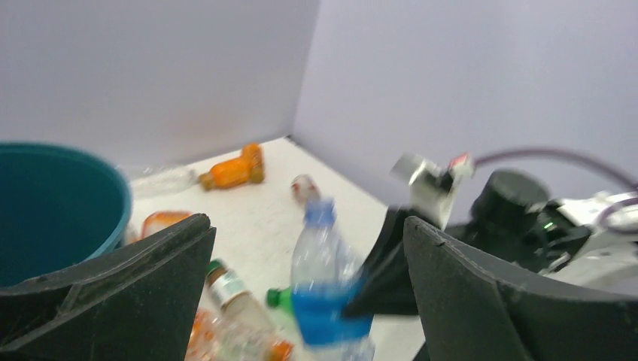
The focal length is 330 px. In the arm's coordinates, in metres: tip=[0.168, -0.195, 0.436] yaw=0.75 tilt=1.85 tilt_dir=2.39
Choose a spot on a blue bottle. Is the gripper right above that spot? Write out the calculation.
Blue bottle: at (326, 263)
Where the gripper would land: below the image
Gap right in the image: about 0.051 m
Gap up in the image: about 0.112 m
Image right, in the arm's axes = (cos(yaw), sin(yaw)) = (cos(0.75), sin(0.75)) = (0.732, 0.682)
Image up, in the arm's axes = (-sin(yaw), cos(yaw)) = (-0.682, 0.732)
Move = gap right * image right + gap up * image up = 0.051 * (0.732, 0.682) + 0.112 * (-0.682, 0.732) = (-0.039, 0.117) m
Goal = tip + move = (0.168, -0.195) + (-0.039, 0.117) = (0.129, -0.078) m
Length of the move = sqrt((-0.039)^2 + 0.117^2) = 0.123 m
Lined up (within 0.02 m)? 0.123 >= 0.02, so no
